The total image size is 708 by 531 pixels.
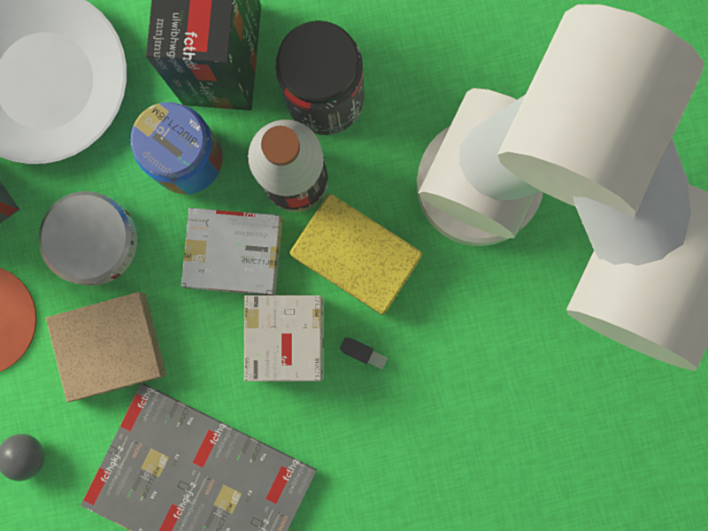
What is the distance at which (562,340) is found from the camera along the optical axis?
1010 millimetres

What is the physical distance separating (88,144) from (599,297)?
543 millimetres

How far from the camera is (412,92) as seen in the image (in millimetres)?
1032

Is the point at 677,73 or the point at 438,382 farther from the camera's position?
the point at 438,382

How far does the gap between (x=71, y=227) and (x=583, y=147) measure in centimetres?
55.1

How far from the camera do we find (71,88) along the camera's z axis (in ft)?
3.394

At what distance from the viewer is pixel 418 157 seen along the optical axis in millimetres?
1027

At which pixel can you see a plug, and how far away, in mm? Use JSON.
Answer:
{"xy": [362, 352], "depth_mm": 999}

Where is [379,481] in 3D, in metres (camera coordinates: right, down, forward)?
(0.023, 0.199, 1.003)

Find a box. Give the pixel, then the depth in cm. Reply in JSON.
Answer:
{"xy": [232, 251], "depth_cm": 99.4}

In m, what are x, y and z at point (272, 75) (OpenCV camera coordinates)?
(-0.078, -0.180, 1.036)

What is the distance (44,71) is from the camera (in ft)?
3.400

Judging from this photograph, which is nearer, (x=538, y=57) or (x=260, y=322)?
(x=260, y=322)

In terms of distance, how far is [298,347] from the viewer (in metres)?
0.956

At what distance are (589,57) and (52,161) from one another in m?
0.573

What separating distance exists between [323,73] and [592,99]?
0.344 meters

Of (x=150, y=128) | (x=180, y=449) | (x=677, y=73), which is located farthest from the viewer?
(x=180, y=449)

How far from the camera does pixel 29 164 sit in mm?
1033

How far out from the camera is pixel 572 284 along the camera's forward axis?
1014mm
